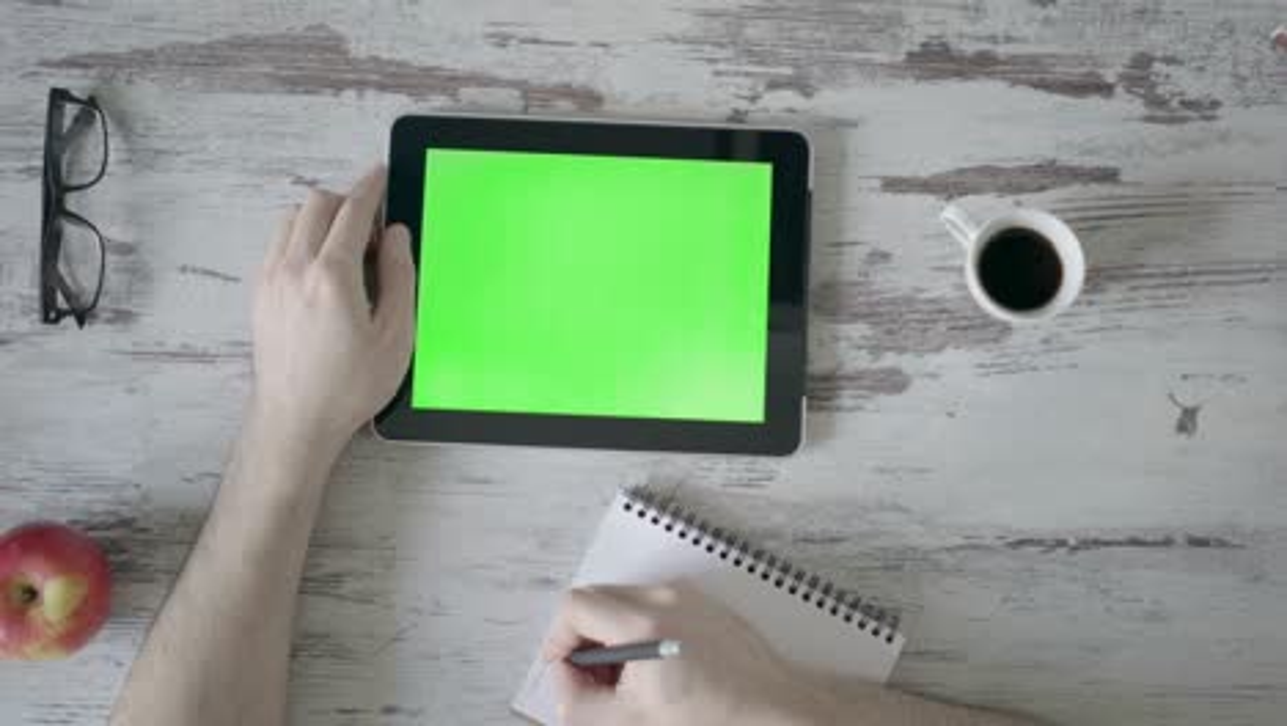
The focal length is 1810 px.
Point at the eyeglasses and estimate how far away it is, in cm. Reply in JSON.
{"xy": [64, 224], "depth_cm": 107.6}
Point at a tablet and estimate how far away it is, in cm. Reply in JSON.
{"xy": [603, 281], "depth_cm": 105.6}
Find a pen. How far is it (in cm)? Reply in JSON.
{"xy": [625, 653], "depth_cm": 95.5}
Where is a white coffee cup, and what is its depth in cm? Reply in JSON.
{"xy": [1032, 226], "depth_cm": 100.9}
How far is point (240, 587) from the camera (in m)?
1.013
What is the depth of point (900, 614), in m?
1.050
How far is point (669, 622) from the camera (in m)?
0.972
